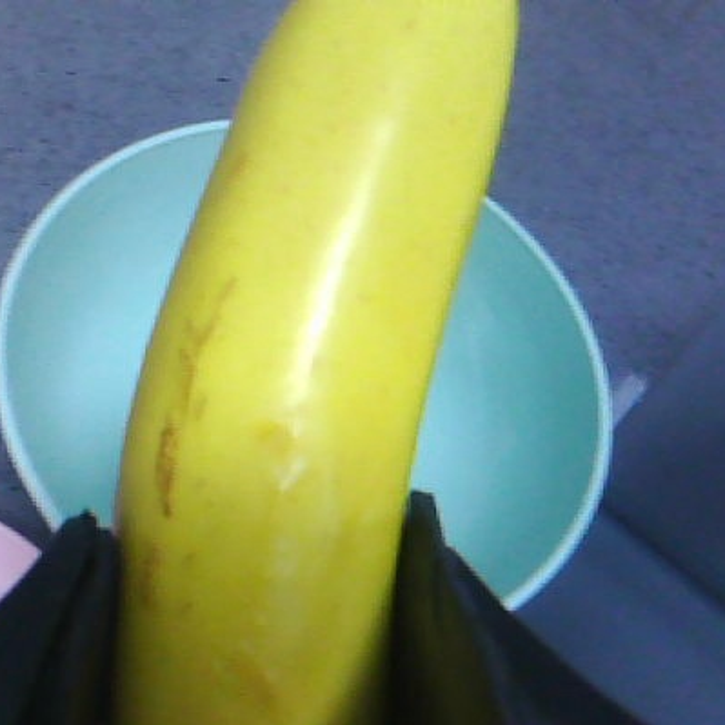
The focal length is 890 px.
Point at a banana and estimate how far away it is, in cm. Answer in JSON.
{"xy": [298, 331], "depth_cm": 10.7}
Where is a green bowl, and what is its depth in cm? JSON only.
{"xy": [516, 426], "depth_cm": 31.9}
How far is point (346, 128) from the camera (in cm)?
11.2
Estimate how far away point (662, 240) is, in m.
0.482
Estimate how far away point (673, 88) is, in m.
0.555
